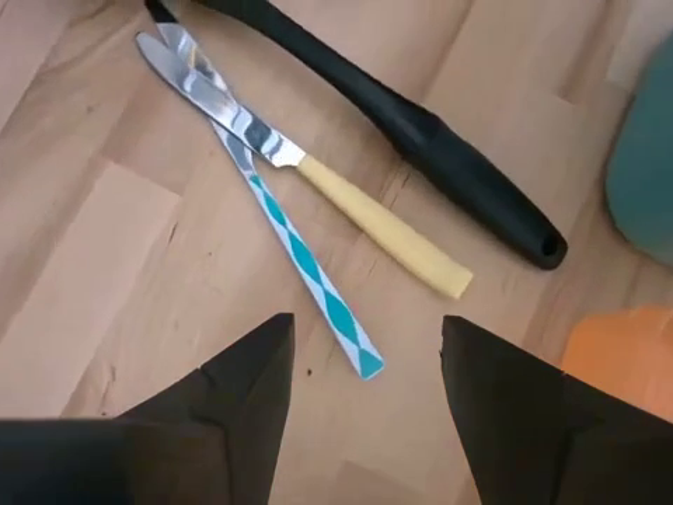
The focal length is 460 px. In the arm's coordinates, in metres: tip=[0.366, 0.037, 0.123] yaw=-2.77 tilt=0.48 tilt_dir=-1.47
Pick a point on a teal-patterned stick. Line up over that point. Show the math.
Teal-patterned stick: pixel (306, 274)
Going straight down, the gripper lands at: (316, 317)
Offset right in the picture ≈ -0.007 m
Offset up in the picture ≈ 0.022 m
Picture right, in the arm's axes = (cos(yaw), sin(yaw)) = (cos(-2.77), sin(-2.77)) = (-0.932, -0.363)
Picture up, in the arm's axes = (-sin(yaw), cos(yaw)) = (0.363, -0.932)
Move = offset right · picture right + offset up · picture up = -0.007 · (-0.932, -0.363) + 0.022 · (0.363, -0.932) = (0.015, -0.018) m
New position = tip + move = (0.366, 0.037) + (0.015, -0.018) = (0.381, 0.019) m
Distance to move = √(0.015² + (-0.018)²) = 0.023 m
Lined up before moving (within 0.02 m)? 0.023 ≥ 0.02, so no
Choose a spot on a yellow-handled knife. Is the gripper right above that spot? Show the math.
Yellow-handled knife: pixel (310, 174)
Going straight down, the gripper lands at: (316, 317)
Offset right in the picture ≈ -0.005 m
Offset up in the picture ≈ 0.075 m
Picture right, in the arm's axes = (cos(yaw), sin(yaw)) = (cos(-2.77), sin(-2.77)) = (-0.932, -0.363)
Picture up, in the arm's axes = (-sin(yaw), cos(yaw)) = (0.363, -0.932)
Move = offset right · picture right + offset up · picture up = -0.005 · (-0.932, -0.363) + 0.075 · (0.363, -0.932) = (0.032, -0.068) m
New position = tip + move = (0.366, 0.037) + (0.032, -0.068) = (0.398, -0.031) m
Distance to move = √(0.032² + (-0.068)²) = 0.075 m
Lined up (within 0.02 m)? 0.075 ≥ 0.02, so no
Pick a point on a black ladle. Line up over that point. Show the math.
Black ladle: pixel (435, 133)
Going straight down, the gripper lands at: (316, 317)
Offset right in the picture ≈ 0.058 m
Offset up in the picture ≈ 0.094 m
Picture right, in the arm's axes = (cos(yaw), sin(yaw)) = (cos(-2.77), sin(-2.77)) = (-0.932, -0.363)
Picture up, in the arm's axes = (-sin(yaw), cos(yaw)) = (0.363, -0.932)
Move = offset right · picture right + offset up · picture up = 0.058 · (-0.932, -0.363) + 0.094 · (0.363, -0.932) = (-0.020, -0.109) m
New position = tip + move = (0.366, 0.037) + (-0.020, -0.109) = (0.346, -0.072) m
Distance to move = √((-0.020)² + (-0.109)²) = 0.111 m
Lined up before moving (within 0.02 m)? 0.111 ≥ 0.02, so no
